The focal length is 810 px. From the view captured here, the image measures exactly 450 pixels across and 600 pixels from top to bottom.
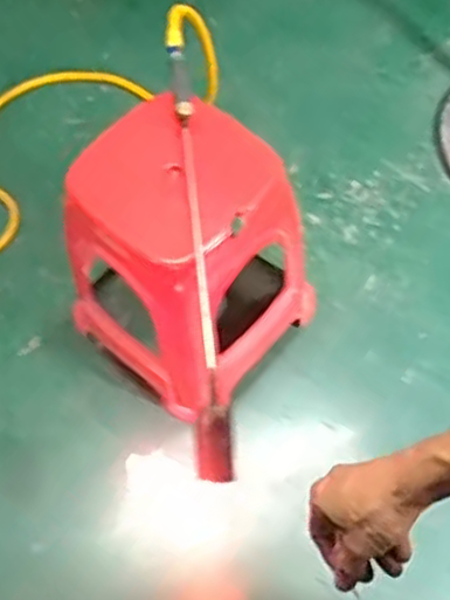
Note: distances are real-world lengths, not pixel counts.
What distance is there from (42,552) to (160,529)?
213 mm

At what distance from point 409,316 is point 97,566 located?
0.725 metres

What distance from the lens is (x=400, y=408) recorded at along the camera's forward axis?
150.4 cm

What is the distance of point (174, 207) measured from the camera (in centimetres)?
117.1

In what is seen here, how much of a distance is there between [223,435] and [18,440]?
23.96 inches

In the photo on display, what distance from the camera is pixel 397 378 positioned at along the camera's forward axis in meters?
1.526

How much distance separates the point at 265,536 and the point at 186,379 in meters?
0.319

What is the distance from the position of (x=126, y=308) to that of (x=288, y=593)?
56.8 centimetres

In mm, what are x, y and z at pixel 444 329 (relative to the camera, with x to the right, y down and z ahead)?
(409, 52, 1540)

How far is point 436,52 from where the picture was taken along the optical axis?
6.105 feet

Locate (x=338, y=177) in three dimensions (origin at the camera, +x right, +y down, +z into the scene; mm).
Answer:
(241, -263, 1731)

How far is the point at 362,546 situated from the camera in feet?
2.052

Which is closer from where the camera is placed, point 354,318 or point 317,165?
point 354,318

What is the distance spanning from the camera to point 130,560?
4.729 ft

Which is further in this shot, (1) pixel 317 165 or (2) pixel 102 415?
(1) pixel 317 165

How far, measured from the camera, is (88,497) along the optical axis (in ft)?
4.824

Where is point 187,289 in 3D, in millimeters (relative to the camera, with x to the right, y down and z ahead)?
(-54, -16, 1162)

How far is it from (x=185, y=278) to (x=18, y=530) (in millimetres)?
613

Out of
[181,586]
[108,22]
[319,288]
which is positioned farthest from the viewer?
[108,22]

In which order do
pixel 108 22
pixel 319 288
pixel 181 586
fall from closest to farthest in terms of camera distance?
pixel 181 586 → pixel 319 288 → pixel 108 22

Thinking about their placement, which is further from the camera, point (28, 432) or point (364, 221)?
point (364, 221)

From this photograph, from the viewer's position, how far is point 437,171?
1.709 metres

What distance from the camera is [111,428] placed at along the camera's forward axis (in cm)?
150.2
